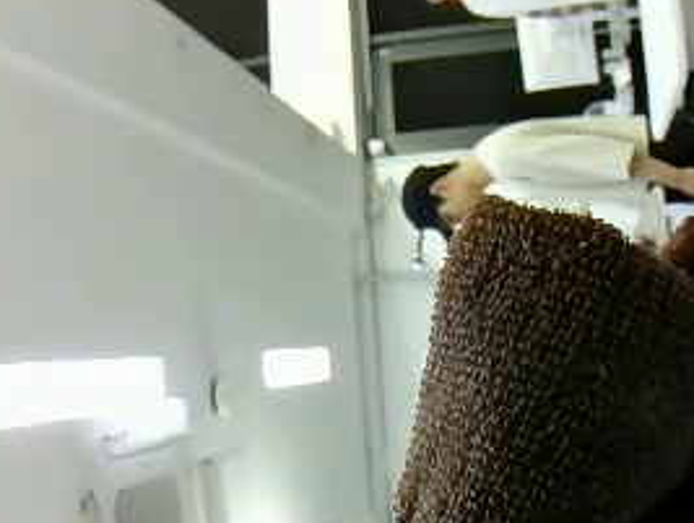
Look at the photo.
[request] Check whether the distance from the camera to the spot at pixel (63,120) is below 5.6 m.
Options: Yes | No
[reply] Yes
[request] Now find how far the spot at pixel (388,68) is from the spot at pixel (328,349).
Options: 2.2 m | 4.2 m | 7.9 m | 1.2 m
[reply] 2.2 m
[request] how much behind the spot at pixel (123,105) is the spot at pixel (388,68)
Options: 1.7 m | 3.1 m | 11.1 m | 5.9 m
[reply] 3.1 m
